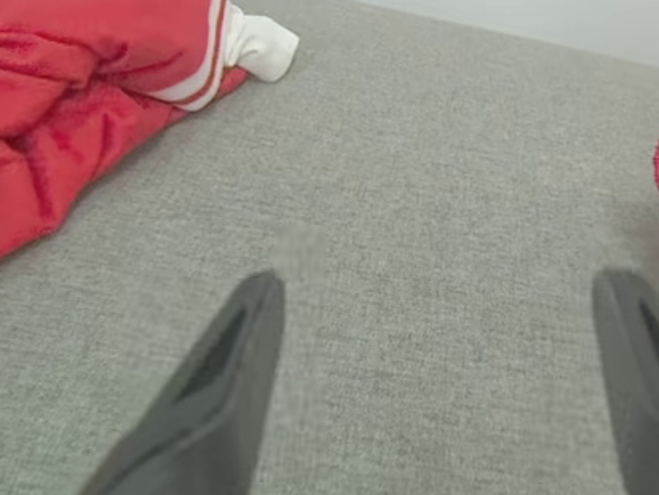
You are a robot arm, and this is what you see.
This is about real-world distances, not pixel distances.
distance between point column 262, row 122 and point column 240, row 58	3 centimeters
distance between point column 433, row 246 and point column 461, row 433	7 centimeters
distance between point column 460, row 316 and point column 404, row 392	3 centimeters
